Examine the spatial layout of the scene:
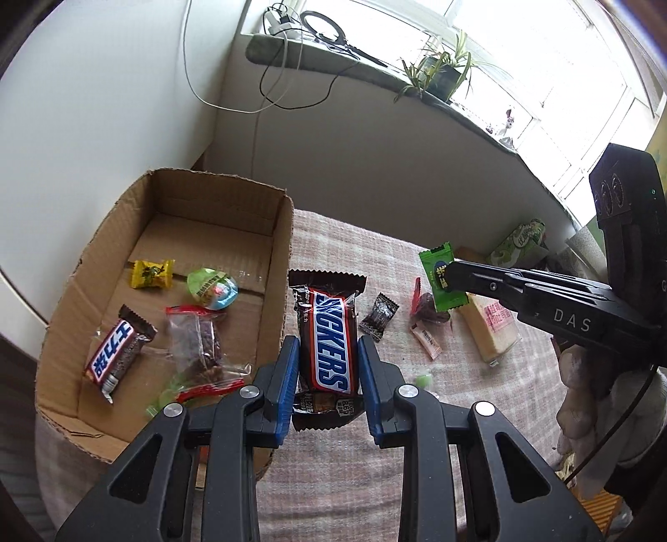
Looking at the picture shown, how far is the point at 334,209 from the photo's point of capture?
0.775 m

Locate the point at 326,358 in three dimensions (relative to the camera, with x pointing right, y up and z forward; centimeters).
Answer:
(-0.1, -3.6, 11.1)

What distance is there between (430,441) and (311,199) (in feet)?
2.440

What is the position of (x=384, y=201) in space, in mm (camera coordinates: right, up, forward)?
(172, 233, 758)

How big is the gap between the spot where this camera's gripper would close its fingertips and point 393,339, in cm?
16.1

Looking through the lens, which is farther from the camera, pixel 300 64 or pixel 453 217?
pixel 453 217

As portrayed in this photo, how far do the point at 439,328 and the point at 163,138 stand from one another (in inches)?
19.94

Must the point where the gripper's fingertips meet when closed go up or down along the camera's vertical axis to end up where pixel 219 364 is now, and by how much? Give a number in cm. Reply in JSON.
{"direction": "down", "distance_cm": 3.0}

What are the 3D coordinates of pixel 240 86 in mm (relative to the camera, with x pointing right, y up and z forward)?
(-210, 459, 464)

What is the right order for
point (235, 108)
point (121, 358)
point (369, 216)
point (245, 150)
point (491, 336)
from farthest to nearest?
1. point (369, 216)
2. point (245, 150)
3. point (235, 108)
4. point (491, 336)
5. point (121, 358)

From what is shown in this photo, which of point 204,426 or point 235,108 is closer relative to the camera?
point 204,426

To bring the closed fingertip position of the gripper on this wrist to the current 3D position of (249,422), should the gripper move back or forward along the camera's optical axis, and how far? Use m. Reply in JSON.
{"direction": "back", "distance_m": 0.063}

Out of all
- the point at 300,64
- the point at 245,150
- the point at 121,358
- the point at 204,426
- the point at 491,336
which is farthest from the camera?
the point at 245,150

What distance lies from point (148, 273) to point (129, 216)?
6.4 centimetres

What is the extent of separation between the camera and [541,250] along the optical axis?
783 millimetres

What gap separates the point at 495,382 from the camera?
28.5 cm

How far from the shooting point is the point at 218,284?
0.680 ft

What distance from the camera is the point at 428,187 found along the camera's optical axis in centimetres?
71.2

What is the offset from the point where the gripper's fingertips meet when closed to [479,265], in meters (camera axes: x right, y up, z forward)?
(0.095, 0.042, 0.010)

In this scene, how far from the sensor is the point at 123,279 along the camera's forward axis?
7.54 inches

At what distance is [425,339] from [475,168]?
0.648 m

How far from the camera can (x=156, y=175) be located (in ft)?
0.697

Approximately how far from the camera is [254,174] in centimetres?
65.8

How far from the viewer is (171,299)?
8.00 inches

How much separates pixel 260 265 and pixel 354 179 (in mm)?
530

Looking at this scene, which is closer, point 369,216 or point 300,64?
point 300,64

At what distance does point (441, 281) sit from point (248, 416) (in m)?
0.148
